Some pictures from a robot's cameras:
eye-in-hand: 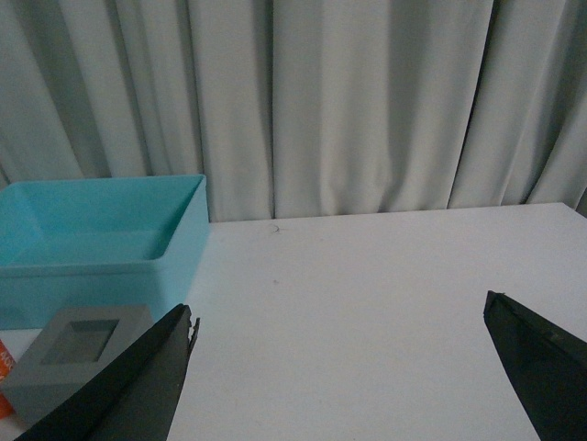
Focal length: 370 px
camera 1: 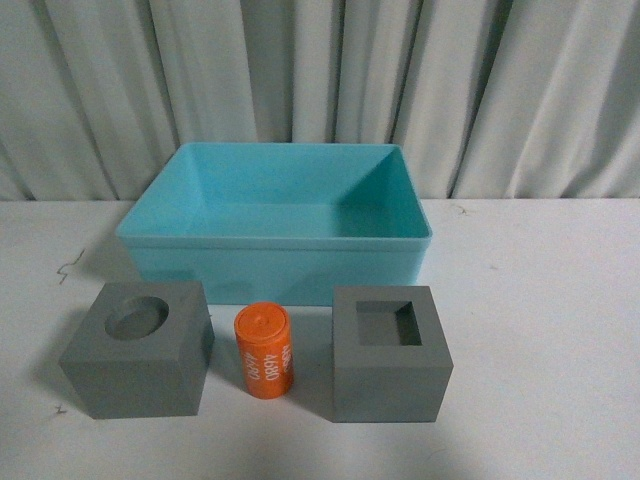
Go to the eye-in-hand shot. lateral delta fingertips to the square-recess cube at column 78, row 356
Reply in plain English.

20.8 cm to the left to line up with the square-recess cube at column 78, row 356.

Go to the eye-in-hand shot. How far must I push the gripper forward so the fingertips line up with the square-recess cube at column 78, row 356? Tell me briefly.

Around 15.2 cm to go.

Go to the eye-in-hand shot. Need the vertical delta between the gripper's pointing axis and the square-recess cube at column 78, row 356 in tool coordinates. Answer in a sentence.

You need 20.4 cm down.

